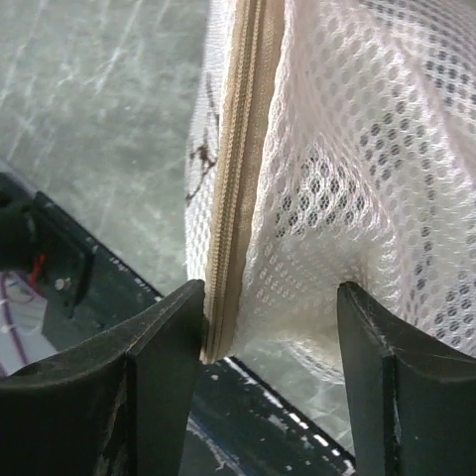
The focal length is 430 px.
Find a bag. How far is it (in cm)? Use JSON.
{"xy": [396, 161], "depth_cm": 13.6}
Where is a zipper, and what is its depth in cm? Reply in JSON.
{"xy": [241, 153], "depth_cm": 11.8}
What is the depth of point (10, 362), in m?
0.478
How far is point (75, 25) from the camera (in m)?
0.388
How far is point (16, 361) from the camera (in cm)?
46.9
